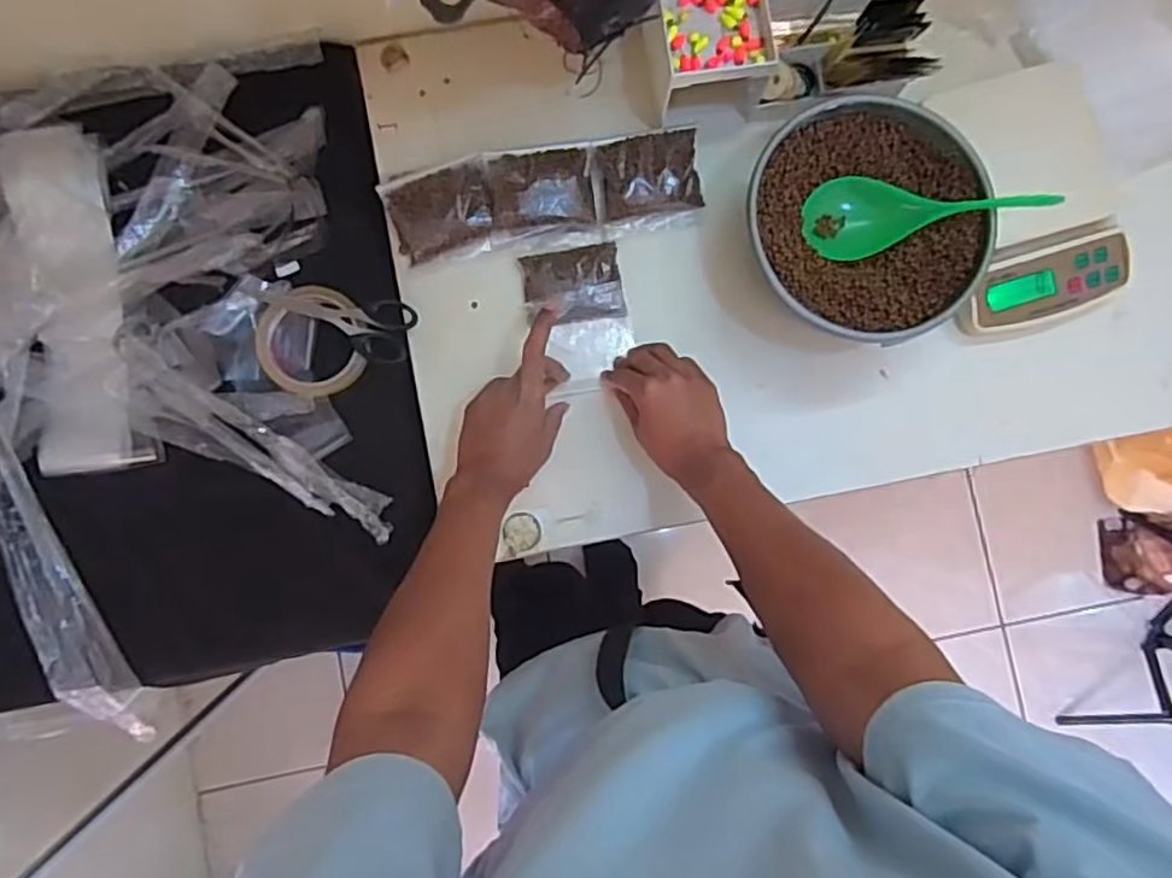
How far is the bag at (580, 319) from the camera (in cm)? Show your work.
Edge pixels: (566, 250), (594, 389)
Actual size ~ 12.9 cm
Size in pixels = sqrt((594 - 566)**2 + (389 - 250)**2) = 142 px
Focal length ~ 750 px
Depth = focal length * actual size / size in pixels = 750 * 12.9 / 142 = 68.1 cm
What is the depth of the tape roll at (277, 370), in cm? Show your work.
Edge pixels: (310, 285), (310, 398)
Actual size ~ 10.0 cm
Size in pixels = 398 - 285 = 113 px
Depth = focal length * actual size / size in pixels = 750 * 10.0 / 113 = 66.4 cm
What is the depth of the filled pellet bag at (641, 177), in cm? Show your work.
Edge pixels: (596, 197), (699, 176)
Actual size ~ 9.5 cm
Size in pixels = sqrt((699 - 596)**2 + (197 - 176)**2) = 105 px
Depth = focal length * actual size / size in pixels = 750 * 9.5 / 105 = 67.9 cm
